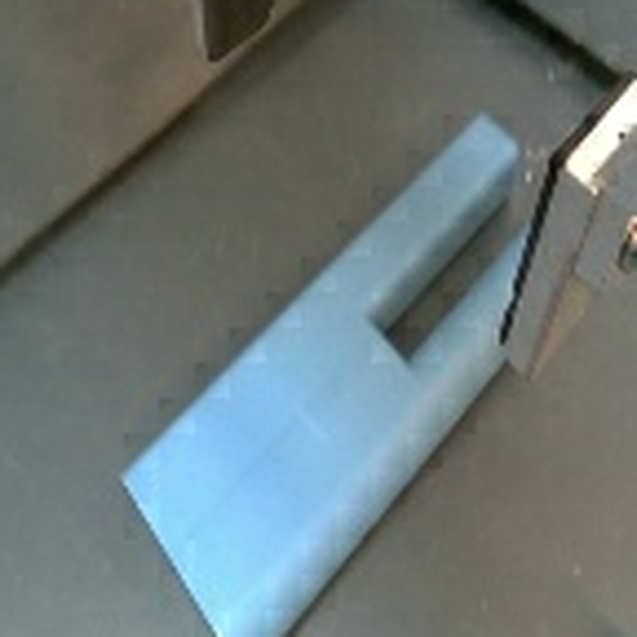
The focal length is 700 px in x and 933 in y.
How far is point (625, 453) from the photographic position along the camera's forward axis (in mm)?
208

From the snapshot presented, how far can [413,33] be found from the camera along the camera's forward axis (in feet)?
0.95

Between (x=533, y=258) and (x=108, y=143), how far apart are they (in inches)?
6.86

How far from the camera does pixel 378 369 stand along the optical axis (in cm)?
19.9

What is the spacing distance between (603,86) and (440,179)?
93 millimetres

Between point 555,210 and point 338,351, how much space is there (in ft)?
0.32

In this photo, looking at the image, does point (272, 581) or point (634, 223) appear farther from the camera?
point (272, 581)

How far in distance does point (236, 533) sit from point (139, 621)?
0.04 m

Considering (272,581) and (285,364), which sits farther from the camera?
(285,364)

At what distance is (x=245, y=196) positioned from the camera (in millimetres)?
252

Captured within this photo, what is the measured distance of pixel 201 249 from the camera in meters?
0.24

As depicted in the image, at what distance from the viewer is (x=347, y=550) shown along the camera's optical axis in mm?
186

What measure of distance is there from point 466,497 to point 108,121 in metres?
0.16

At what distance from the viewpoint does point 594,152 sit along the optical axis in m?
0.11

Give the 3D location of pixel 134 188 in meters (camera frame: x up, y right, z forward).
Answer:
(0.036, -0.068, 0.255)

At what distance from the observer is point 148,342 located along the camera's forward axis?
0.23m

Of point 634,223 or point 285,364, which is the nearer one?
point 634,223

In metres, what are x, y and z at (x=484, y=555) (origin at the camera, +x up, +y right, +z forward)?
(-0.050, 0.047, 0.196)

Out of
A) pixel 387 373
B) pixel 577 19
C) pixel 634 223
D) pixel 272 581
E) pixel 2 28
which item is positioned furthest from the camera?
pixel 577 19

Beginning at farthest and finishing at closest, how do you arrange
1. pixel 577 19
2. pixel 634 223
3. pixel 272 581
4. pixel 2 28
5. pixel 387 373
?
1. pixel 577 19
2. pixel 2 28
3. pixel 387 373
4. pixel 272 581
5. pixel 634 223

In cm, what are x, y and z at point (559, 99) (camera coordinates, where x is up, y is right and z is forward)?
(6.5, 9.5, 27.1)

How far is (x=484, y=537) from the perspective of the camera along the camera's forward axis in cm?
19.8

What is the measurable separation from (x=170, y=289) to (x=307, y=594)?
0.313 ft
